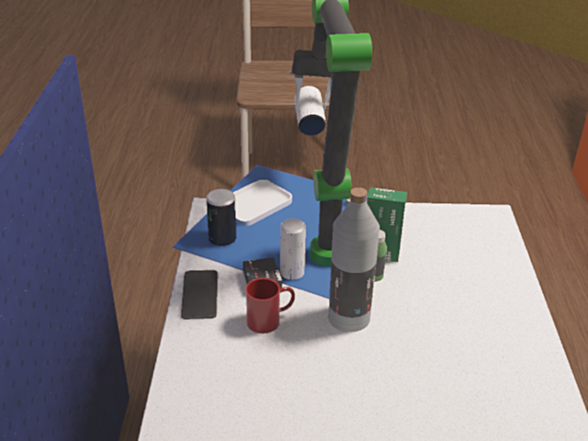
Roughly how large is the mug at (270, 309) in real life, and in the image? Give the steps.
Real size ≈ 10.5 cm
Edges: (270, 279), (270, 332)
Size in pixels = 332 - 279 = 53 px
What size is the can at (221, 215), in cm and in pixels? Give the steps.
Real size ≈ 13.3 cm
Edges: (220, 189), (223, 246)
Size in pixels = √((223 - 220)² + (246 - 189)²) = 57 px
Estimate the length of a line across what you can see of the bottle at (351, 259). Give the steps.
Real size ≈ 8.4 cm
Edges: (332, 258), (376, 261)
Size in pixels = √((376 - 332)² + (261 - 258)²) = 44 px
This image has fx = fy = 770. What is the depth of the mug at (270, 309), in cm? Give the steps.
Depth = focal length · real size / size in pixels = 770 · 10.5 / 53 = 152.5 cm
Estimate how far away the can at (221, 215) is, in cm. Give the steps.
Depth = focal length · real size / size in pixels = 770 · 13.3 / 57 = 179.7 cm
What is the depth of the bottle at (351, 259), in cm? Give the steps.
Depth = focal length · real size / size in pixels = 770 · 8.4 / 44 = 147.0 cm
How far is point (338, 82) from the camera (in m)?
1.400
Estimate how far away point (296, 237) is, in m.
1.608
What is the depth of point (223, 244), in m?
1.765
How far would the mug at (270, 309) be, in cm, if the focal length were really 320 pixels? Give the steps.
Depth = focal length · real size / size in pixels = 320 · 10.5 / 53 = 63.4 cm
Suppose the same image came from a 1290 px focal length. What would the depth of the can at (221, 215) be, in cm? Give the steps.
Depth = focal length · real size / size in pixels = 1290 · 13.3 / 57 = 301.0 cm
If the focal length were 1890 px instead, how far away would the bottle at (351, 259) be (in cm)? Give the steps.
Depth = focal length · real size / size in pixels = 1890 · 8.4 / 44 = 360.8 cm
